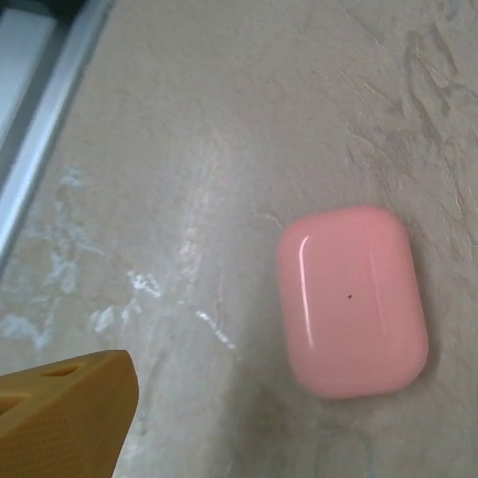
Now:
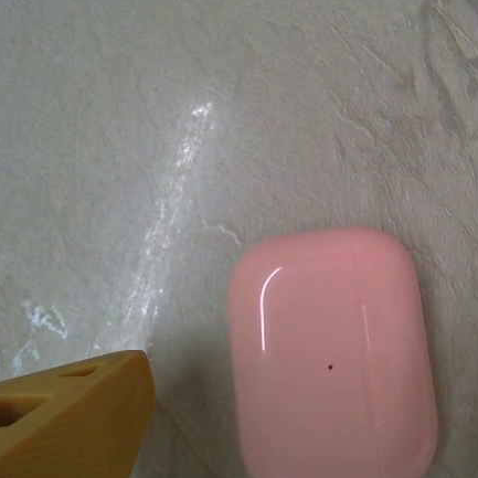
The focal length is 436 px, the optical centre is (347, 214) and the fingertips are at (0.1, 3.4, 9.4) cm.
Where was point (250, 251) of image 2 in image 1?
[289, 226]
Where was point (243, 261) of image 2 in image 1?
[285, 233]
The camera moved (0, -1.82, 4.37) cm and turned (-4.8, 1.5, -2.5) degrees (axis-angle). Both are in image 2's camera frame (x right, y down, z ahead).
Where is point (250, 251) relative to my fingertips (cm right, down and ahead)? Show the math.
Match in image 1: (289, 226)
Lens distortion: small
With the camera's turn undone = (289, 226) rotated by (4.8, -1.5, 2.5) degrees = (278, 187)
Disparity in y = 187 − 251 = -64 px
Pixels from centre = 187 − 214 = -27 px
Depth = (focal length × move down − pixels from centre × move ahead) / disparity = (436 × (-1.82) − (-27) × 4.37) / (-64) = (-793.52 − (-117.99)) / (-64) = -675.53 / (-64) = 10.6 cm
Right of the camera = (x − centre x) × depth / focal length = (250 − 347) × 10.6 / 436 = -2.4 cm
Down from the camera = (y − centre y) × depth / focal length = (251 − 214) × 10.6 / 436 = 0.9 cm
From the fingertips = (right, down, depth) − fingertips = (-2.4, 0.9, 10.6) − (0.1, 3.4, 9.4) = (-2.5, -2.5, 1.2) cm
Between the fingers? no
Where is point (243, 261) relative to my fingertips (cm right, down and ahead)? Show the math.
Match in image 1: (285, 233)
Lens distortion: small
With the camera's turn undone = (285, 233) rotated by (4.8, -1.5, 2.5) degrees = (273, 193)
Disparity in y = 193 − 261 = -68 px
Pixels from centre = 193 − 214 = -21 px
Depth = (focal length × move down − pixels from centre × move ahead) / disparity = (436 × (-1.82) − (-21) × 4.37) / (-68) = (-793.52 − (-91.77)) / (-68) = -701.75 / (-68) = 10.3 cm
Right of the camera = (x − centre x) × depth / focal length = (243 − 347) × 10.3 / 436 = -2.5 cm
Down from the camera = (y − centre y) × depth / focal length = (261 − 214) × 10.3 / 436 = 1.1 cm
From the fingertips = (right, down, depth) − fingertips = (-2.5, 1.1, 10.3) − (0.1, 3.4, 9.4) = (-2.6, -2.3, 0.9) cm
Between the fingers? no
